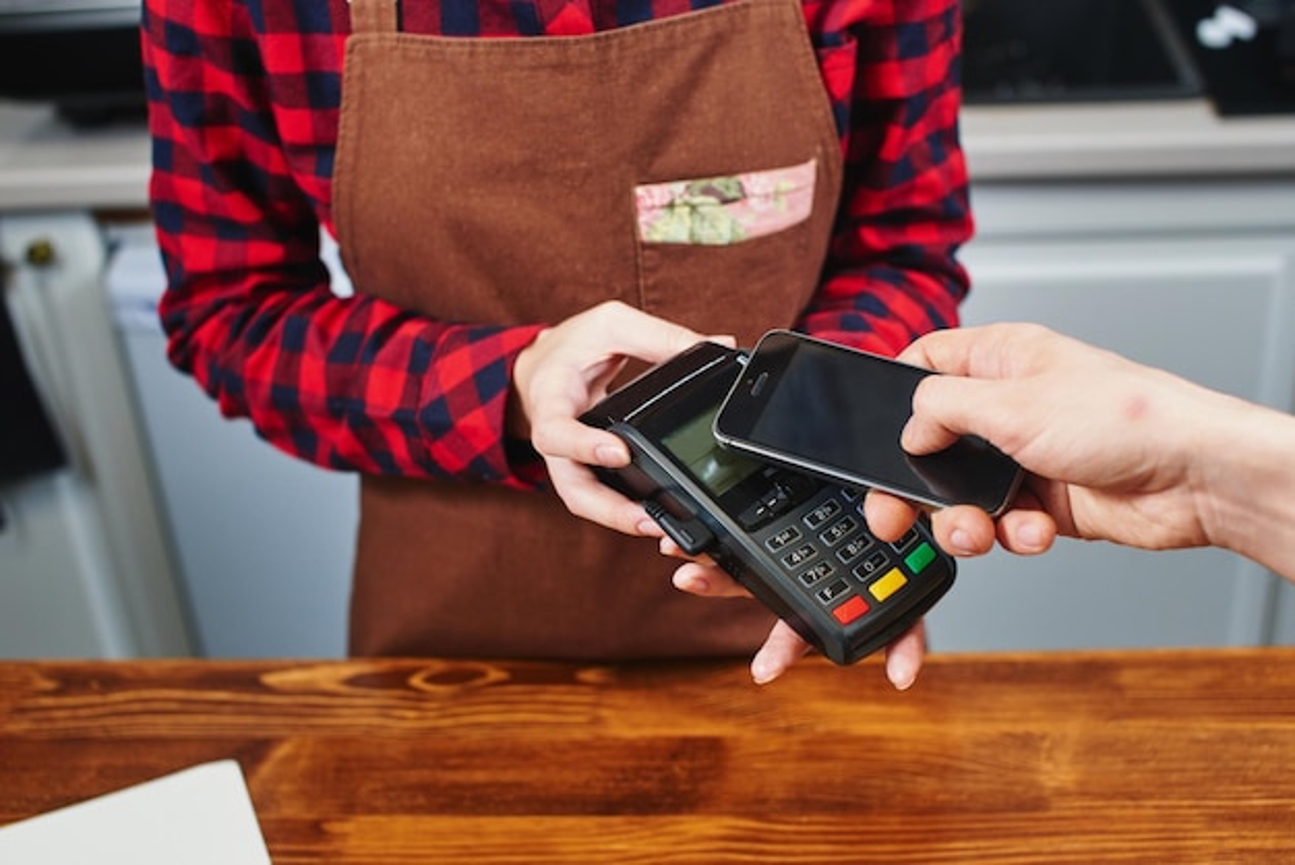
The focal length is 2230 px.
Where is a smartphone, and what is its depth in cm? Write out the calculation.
Pixel: (853, 425)
Endpoints: (737, 379), (1014, 491)
Size in the image = √((1014 - 737)² + (491 - 379)²) = 299 px
Physical size ≈ 11.7 cm
Distance = focal length · physical size / size in the image = 2230 · 11.7 / 299 = 87.3 cm
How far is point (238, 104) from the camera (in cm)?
95.6
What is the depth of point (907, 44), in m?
0.979
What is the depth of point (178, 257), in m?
0.992
